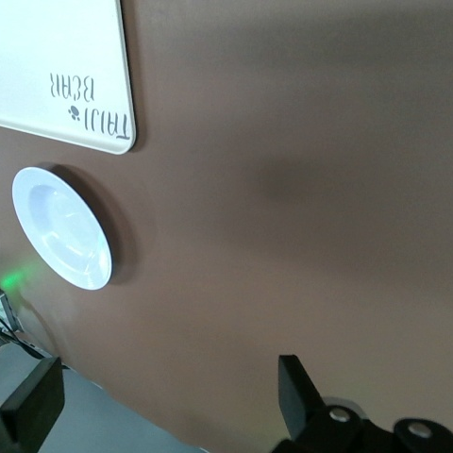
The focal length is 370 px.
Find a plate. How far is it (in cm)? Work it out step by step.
Location: (62, 228)
Opposite edges: (22, 169), (101, 287)
Apparent size = sqrt((101 - 22)^2 + (287 - 169)^2) = 142 px
Real size ≈ 21.6 cm
Distance = focal length * real size / apparent size = 370 * 21.6 / 142 = 56.3 cm
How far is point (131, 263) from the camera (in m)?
0.566
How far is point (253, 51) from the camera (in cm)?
30.6
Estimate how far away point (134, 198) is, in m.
0.486
